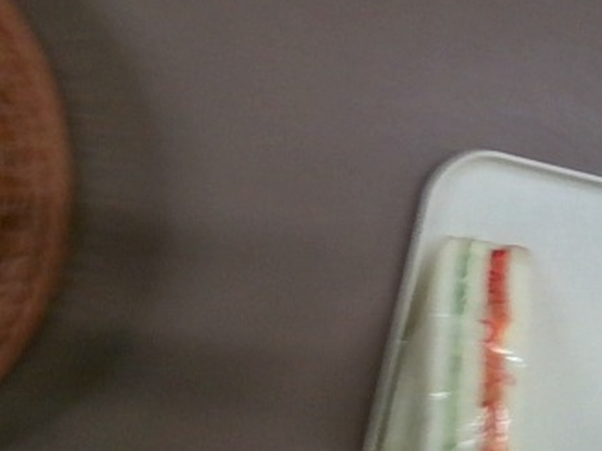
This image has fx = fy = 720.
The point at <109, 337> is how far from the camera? 405mm.
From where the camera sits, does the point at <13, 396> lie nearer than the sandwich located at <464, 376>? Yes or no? No.
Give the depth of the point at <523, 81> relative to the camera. 379mm.
